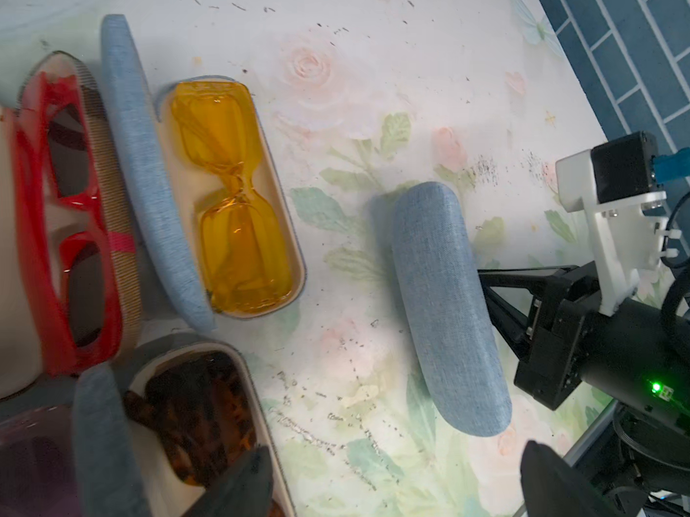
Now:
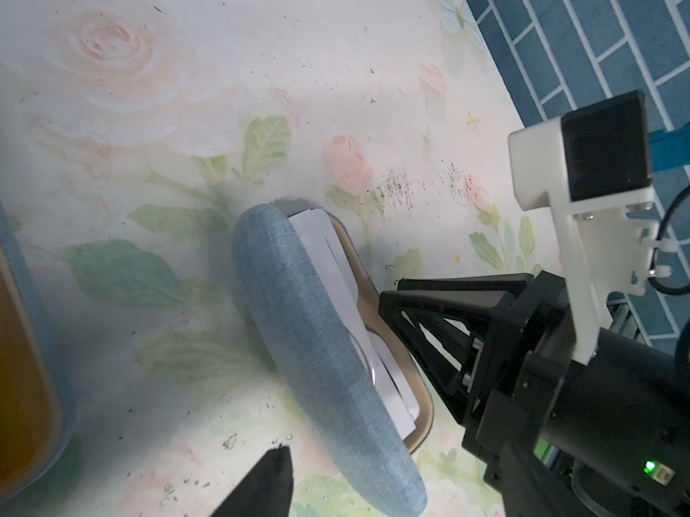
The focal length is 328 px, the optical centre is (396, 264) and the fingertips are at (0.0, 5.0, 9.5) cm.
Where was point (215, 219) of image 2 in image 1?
[365, 180]
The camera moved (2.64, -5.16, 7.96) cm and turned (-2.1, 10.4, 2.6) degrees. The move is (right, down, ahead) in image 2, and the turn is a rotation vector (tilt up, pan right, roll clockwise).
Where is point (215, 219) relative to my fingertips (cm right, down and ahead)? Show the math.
Same point in image 1: (365, 180)
Lens distortion: small
With the camera's turn undone = (365, 180) rotated by (2.1, -10.4, -2.6) degrees = (298, 167)
Shift in x = 298 - 215 = 83 px
Pixels from centre = 298 - 396 = -98 px
Depth = (focal length * move right - pixels from centre * move ahead) / shift = (328 * 2.64 - (-98) * 7.96) / 83 = (865.92 - (-780.08)) / 83 = 1646 / 83 = 19.8 cm
Right of the camera: about -10.8 cm
Down from the camera: about -2.6 cm
Offset = (right, down, depth) - fingertips = (-10.8, -2.6, 19.8) - (0.0, 5.0, 9.5) = (-10.8, -7.6, 10.3) cm
If I closed now, would that point be between the fingertips? no
